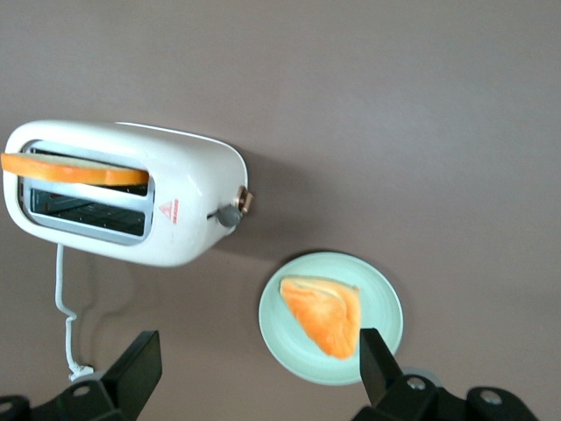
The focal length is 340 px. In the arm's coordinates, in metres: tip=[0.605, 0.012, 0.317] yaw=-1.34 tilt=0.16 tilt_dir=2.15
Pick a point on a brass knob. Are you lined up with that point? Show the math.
Brass knob: at (244, 202)
Where the gripper would land: (313, 207)
Error right in the image ~ -0.085 m
Error up in the image ~ 0.013 m
Image right, in the arm's axes = (cos(yaw), sin(yaw)) = (cos(-1.34), sin(-1.34)) = (0.229, -0.973)
Image up, in the arm's axes = (-sin(yaw), cos(yaw)) = (0.973, 0.229)
Move = error right * image right + error up * image up = -0.085 * (0.229, -0.973) + 0.013 * (0.973, 0.229) = (-0.007, 0.086) m
New position = tip + move = (0.605, 0.012) + (-0.007, 0.086) = (0.598, 0.098) m
Length of the move = sqrt((-0.007)**2 + 0.086**2) = 0.086 m
Lined up (within 0.02 m)? 0.086 >= 0.02, so no
